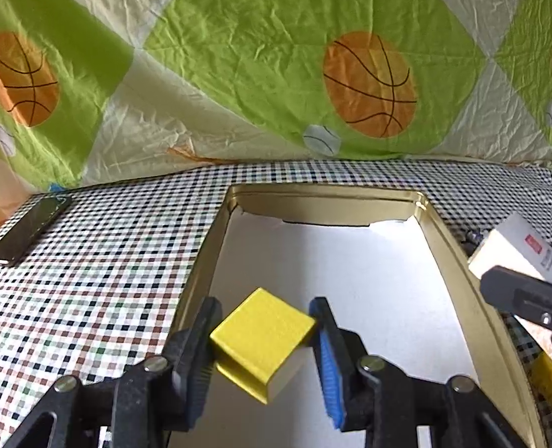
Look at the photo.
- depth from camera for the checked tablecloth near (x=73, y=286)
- About 9.4 in from the camera.
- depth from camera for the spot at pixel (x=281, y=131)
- About 16.9 in from the camera.
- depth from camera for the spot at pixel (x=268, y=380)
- About 3.2 in from the camera.
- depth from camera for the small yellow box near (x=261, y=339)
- About 3.6 in from the camera.
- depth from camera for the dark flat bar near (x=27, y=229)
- About 12.3 in from the camera.
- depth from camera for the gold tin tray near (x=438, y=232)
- About 9.4 in from the camera.
